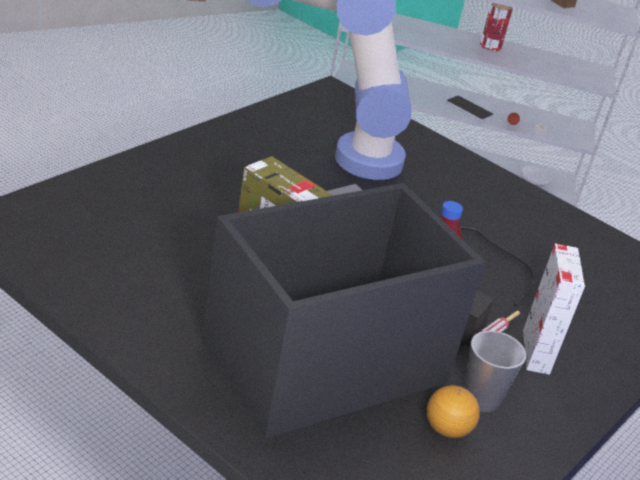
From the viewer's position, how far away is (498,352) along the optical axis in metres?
1.421

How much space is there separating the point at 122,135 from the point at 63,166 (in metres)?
0.261

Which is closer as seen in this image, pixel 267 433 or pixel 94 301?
pixel 267 433

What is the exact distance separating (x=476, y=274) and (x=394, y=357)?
15.7cm

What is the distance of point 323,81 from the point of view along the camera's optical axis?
218.5cm

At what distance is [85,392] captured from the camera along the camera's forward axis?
7.223 ft

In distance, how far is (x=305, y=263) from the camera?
4.700ft

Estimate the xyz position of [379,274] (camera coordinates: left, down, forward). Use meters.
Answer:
(-0.091, 0.053, 1.532)

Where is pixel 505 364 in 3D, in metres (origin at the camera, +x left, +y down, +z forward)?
(-0.264, 0.177, 1.420)

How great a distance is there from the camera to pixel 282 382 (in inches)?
49.29

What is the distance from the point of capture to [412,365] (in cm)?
137.7

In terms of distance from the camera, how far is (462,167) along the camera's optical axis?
6.473ft

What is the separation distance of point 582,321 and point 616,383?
0.143 metres

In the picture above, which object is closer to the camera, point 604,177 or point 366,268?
point 366,268

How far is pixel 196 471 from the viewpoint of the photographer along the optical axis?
207.1 cm

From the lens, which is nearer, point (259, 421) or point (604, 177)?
point (259, 421)

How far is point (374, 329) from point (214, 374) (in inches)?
9.79
